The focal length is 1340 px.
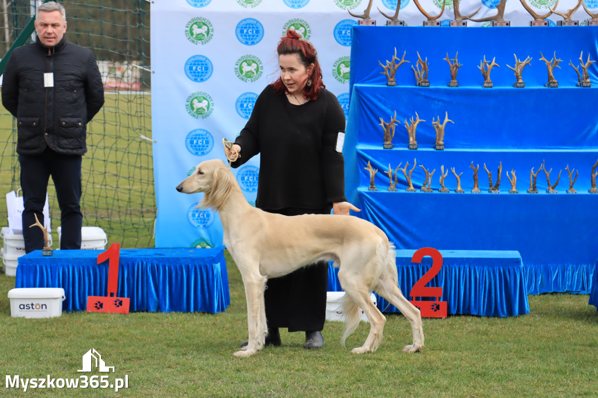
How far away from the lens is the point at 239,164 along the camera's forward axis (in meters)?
7.84

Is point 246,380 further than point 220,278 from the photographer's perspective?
No

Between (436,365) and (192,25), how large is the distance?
858 centimetres

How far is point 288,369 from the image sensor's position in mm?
7156

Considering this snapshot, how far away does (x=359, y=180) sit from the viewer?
1302cm

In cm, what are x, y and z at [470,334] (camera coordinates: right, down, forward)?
(117, 92, 912)

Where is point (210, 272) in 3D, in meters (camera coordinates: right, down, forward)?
(-0.67, 0.55, 10.14)

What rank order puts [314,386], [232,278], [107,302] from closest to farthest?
[314,386], [107,302], [232,278]

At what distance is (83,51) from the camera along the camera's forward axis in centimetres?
1122

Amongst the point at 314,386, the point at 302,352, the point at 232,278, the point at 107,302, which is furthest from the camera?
the point at 232,278

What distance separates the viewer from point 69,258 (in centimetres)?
1008

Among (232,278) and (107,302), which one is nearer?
(107,302)

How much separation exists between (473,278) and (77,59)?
3723 millimetres

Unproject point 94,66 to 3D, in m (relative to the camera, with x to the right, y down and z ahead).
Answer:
(-1.72, -1.12, 11.30)

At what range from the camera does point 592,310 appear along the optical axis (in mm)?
10531

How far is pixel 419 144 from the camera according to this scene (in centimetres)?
1340

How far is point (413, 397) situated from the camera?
6.38 meters

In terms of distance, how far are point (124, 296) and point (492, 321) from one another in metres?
2.77

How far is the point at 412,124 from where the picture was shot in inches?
506

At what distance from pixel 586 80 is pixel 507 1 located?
2361 millimetres

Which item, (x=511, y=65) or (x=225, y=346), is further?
(x=511, y=65)

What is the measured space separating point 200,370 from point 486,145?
6808 mm

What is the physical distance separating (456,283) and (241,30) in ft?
19.5
